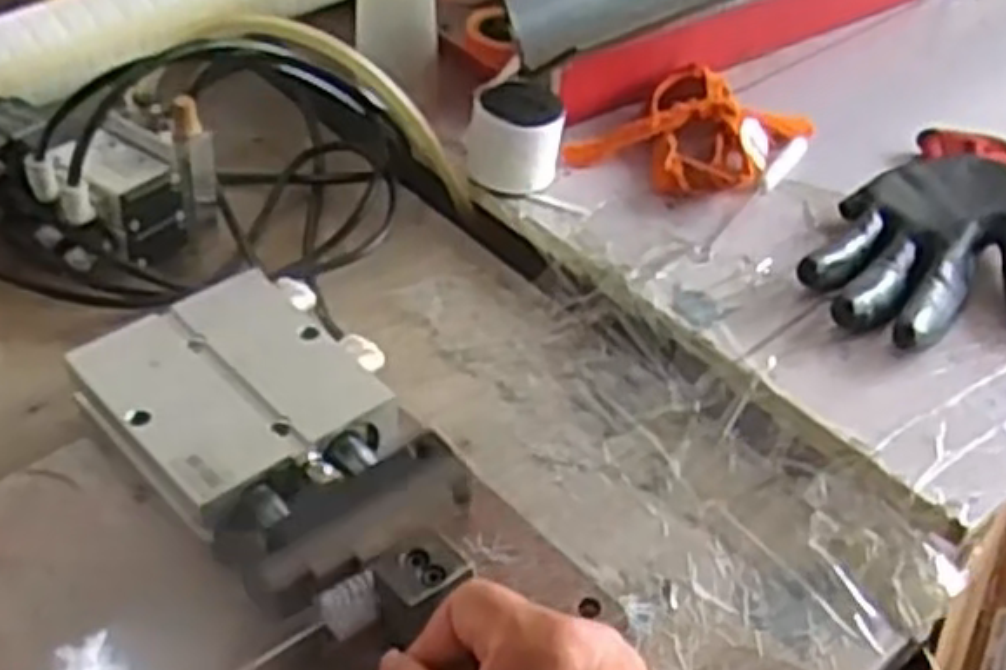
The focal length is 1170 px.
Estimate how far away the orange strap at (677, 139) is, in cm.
69.2
